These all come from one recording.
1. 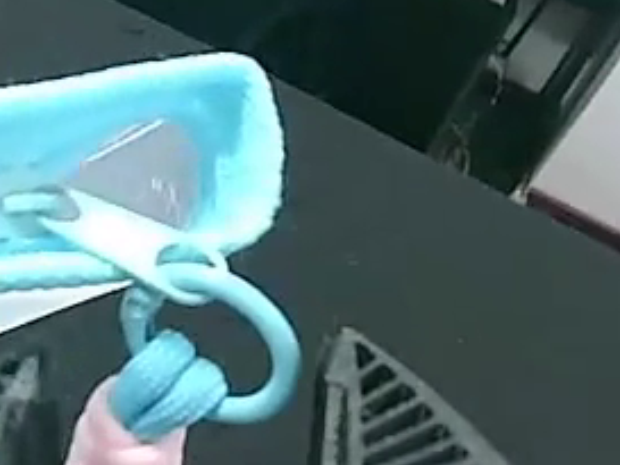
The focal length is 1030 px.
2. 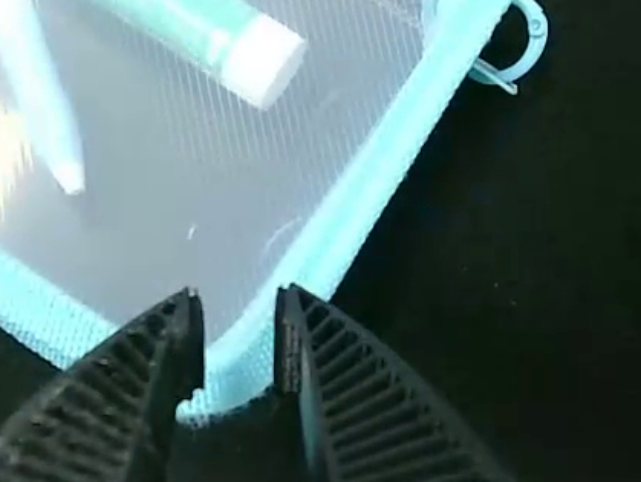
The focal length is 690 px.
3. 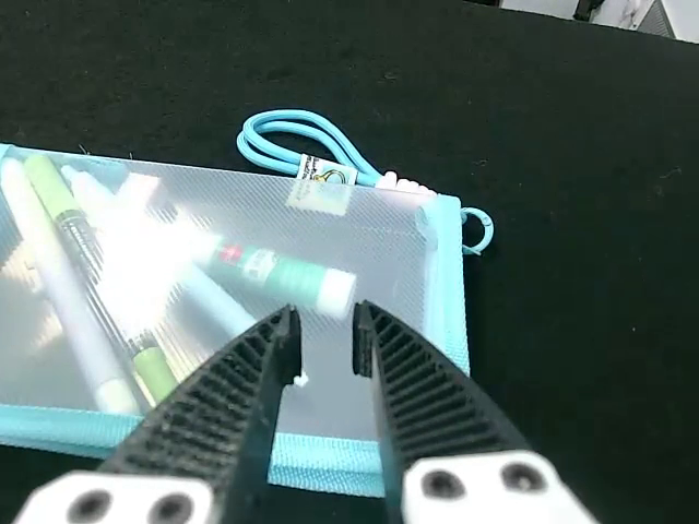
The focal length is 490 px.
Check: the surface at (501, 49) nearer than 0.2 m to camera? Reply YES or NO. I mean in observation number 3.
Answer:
NO
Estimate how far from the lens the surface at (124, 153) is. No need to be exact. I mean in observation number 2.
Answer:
Somewhere near 0.17 m.
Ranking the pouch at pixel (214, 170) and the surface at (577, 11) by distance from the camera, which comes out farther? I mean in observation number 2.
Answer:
The surface at (577, 11) is the more distant one.
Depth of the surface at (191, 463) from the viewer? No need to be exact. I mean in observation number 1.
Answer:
The surface at (191, 463) sits about 0.31 m away.
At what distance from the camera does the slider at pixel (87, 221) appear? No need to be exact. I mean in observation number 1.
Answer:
The camera is 0.14 m from the slider at pixel (87, 221).
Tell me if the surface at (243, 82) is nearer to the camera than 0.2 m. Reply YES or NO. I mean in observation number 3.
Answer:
NO
